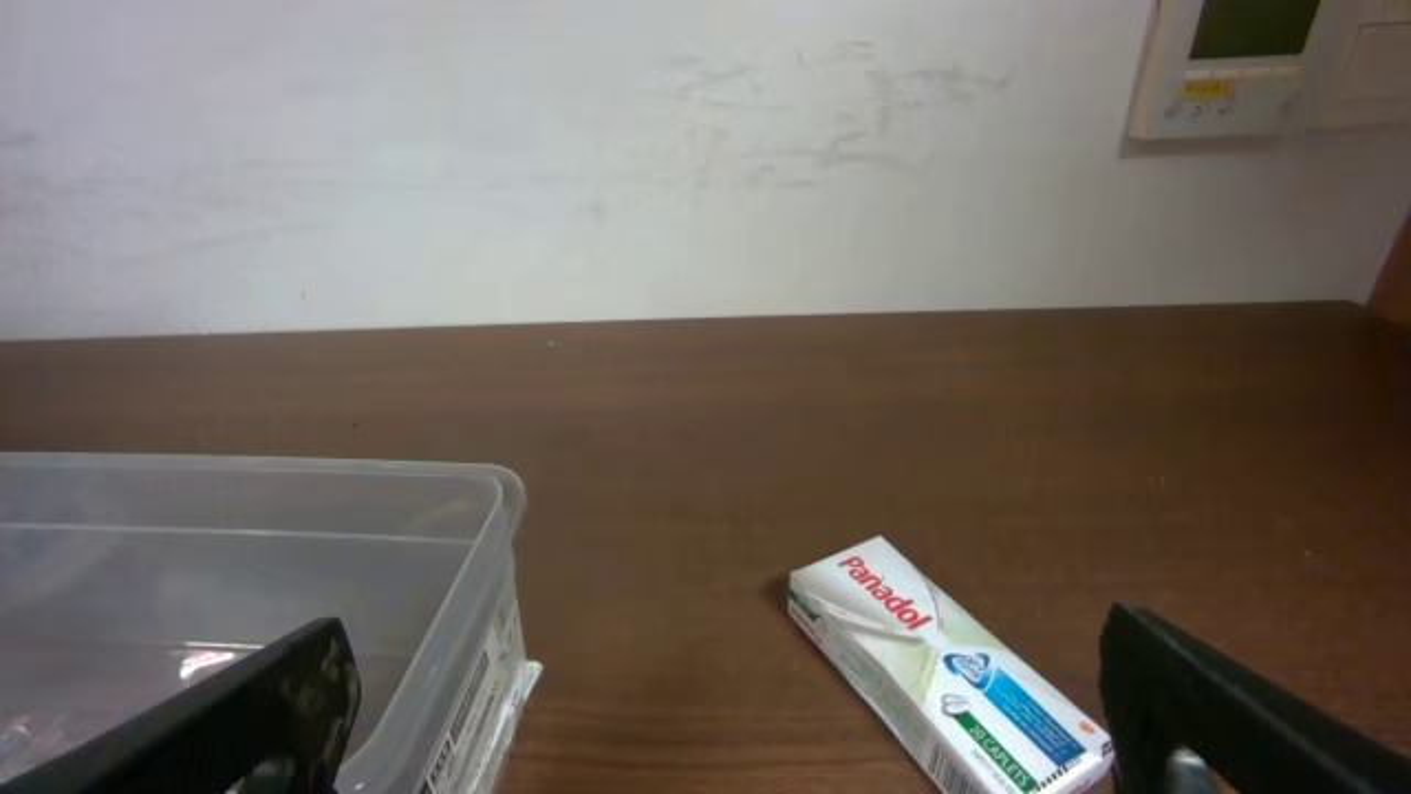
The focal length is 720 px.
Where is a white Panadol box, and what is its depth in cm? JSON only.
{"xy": [993, 731], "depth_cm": 23.7}
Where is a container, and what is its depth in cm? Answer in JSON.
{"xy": [179, 554], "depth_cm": 29.1}
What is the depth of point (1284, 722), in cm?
6.1
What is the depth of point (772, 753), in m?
0.267
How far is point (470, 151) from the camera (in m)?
0.561
